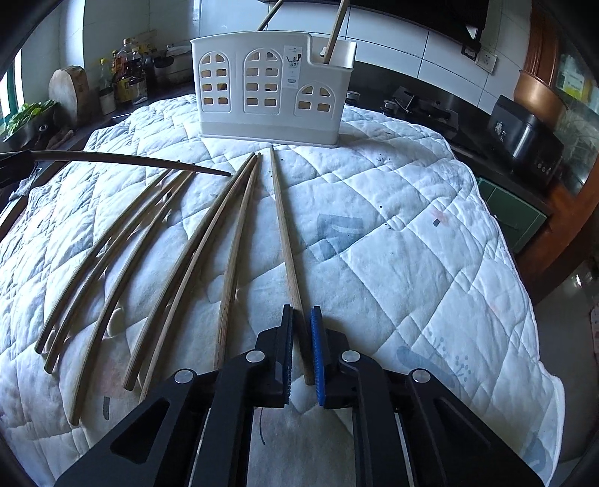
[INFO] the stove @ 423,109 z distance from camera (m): 0.549
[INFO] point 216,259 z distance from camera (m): 0.148
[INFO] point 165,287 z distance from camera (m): 0.124
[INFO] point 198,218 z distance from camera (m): 0.170
